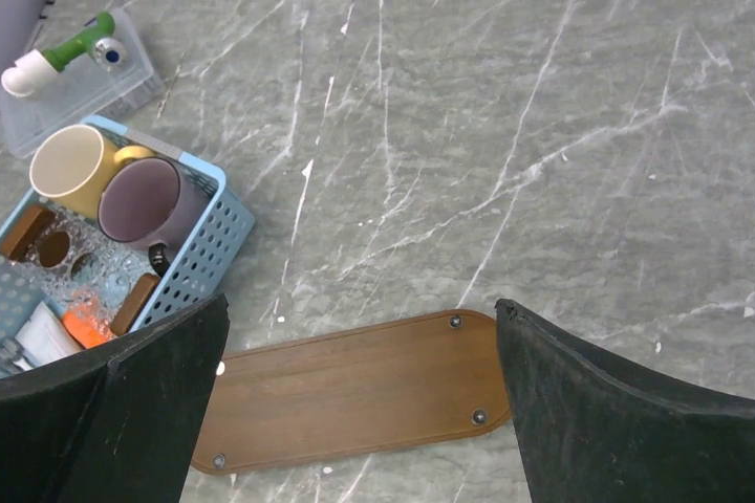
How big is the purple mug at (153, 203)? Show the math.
True span ≈ 8.2 cm
Edges: (124, 244), (178, 170)
Apparent span = √((178 - 124)² + (244 - 170)²) = 92 px
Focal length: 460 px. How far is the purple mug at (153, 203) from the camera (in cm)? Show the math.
Distance = focal length · true span / apparent span = 460 · 8.2 / 92 = 41.0 cm
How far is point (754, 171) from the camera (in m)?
0.392
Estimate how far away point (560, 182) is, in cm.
42.8
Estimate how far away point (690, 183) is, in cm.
40.1
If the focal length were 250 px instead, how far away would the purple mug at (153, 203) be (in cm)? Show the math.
Distance = focal length · true span / apparent span = 250 · 8.2 / 92 = 22.3 cm
